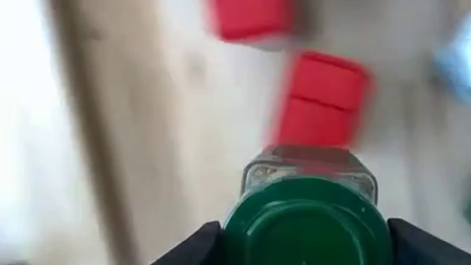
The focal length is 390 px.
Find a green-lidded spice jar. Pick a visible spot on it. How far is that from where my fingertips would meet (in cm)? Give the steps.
Where the fingertips would meet: pixel (301, 240), depth ≈ 11.0 cm
Green-lidded spice jar: pixel (305, 247), depth ≈ 9.3 cm
Forward = object depth − fingertip depth = 9.3 − 11.0 = -1.7 cm
Right of the fingertips ≈ -0.1 cm
Down from the fingertips ≈ -0.1 cm
Distance = √(forward² + right² + down²) = √((-1.7)² + (-0.1)² + (-0.1)²) = 1.7 cm
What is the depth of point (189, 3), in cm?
30.9
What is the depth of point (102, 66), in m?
0.343
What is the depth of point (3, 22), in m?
0.311
